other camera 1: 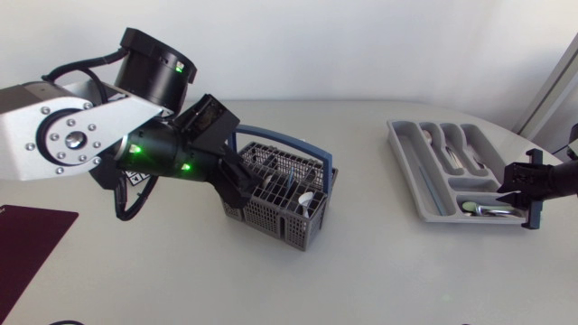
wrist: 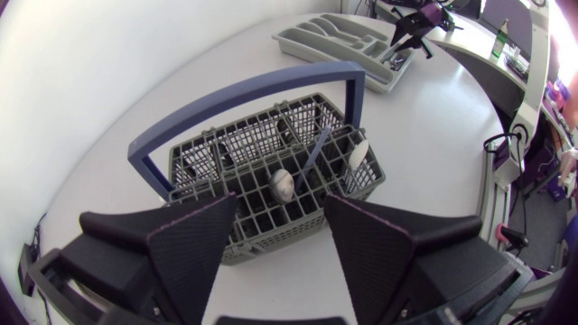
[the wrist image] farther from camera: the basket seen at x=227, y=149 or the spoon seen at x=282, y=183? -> basket
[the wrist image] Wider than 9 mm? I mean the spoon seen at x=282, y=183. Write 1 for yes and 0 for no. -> 1
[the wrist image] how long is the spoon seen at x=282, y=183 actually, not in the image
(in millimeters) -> 31
